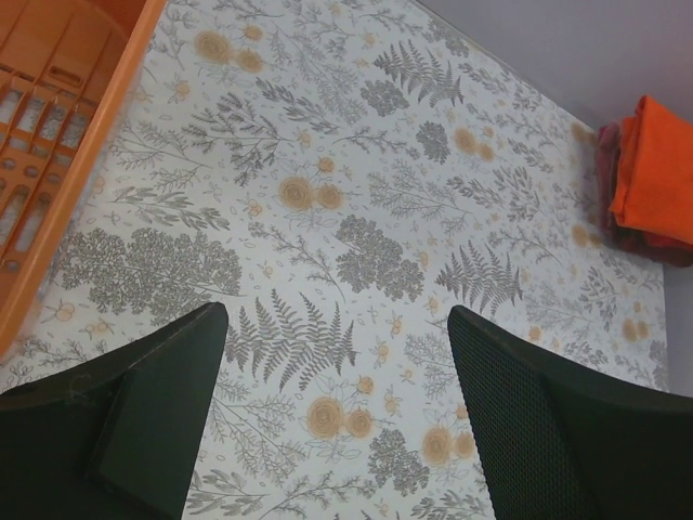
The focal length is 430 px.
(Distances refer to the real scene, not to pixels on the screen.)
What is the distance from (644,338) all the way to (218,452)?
0.719m

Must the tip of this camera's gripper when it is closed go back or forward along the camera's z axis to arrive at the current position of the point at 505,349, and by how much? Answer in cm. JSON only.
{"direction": "back", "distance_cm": 4.8}

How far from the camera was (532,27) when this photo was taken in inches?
25.62

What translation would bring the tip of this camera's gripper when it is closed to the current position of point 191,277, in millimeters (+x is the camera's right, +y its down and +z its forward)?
(-136, -5, 248)

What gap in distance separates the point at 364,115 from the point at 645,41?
470mm

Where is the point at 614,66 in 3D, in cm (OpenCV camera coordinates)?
(45.2, -32.2, 68.5)

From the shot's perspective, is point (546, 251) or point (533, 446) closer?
point (533, 446)

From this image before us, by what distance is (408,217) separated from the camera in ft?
1.749

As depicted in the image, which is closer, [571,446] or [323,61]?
[571,446]

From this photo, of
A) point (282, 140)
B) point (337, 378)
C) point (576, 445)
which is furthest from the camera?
point (282, 140)

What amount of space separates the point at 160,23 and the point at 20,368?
354 mm

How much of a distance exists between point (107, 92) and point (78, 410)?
0.226 m

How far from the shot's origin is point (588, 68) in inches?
27.50

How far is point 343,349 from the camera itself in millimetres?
454

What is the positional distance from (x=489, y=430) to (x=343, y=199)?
403 millimetres

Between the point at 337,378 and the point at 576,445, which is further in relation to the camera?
the point at 337,378

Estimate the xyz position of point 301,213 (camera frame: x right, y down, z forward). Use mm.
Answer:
(-40, -54, 464)

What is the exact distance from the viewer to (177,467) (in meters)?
0.108

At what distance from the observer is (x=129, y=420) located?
0.084 metres

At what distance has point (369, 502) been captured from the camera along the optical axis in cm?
43.2

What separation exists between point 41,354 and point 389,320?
13.08 inches

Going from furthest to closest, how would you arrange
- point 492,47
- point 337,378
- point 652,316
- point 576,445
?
point 652,316
point 492,47
point 337,378
point 576,445

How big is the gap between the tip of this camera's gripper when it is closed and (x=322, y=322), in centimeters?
30.3

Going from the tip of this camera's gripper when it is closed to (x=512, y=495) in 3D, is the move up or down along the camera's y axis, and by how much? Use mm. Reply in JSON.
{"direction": "down", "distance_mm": 34}

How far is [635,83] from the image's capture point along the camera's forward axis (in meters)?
0.707

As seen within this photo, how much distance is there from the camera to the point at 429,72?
1.990 ft

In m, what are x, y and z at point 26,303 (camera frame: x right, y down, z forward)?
(-0.152, 0.019, 0.205)
